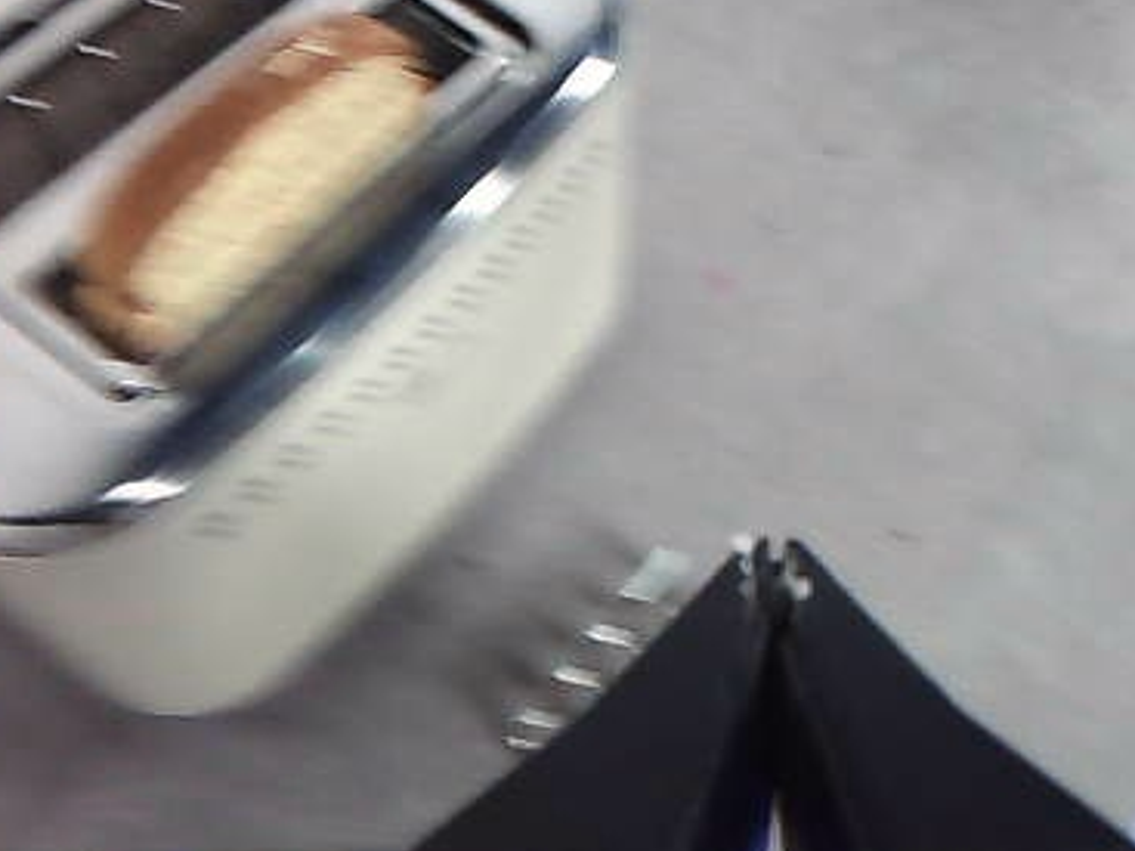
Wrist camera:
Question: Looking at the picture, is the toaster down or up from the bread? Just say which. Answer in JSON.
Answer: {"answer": "down"}

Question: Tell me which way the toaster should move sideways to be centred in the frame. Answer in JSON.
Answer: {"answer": "right"}

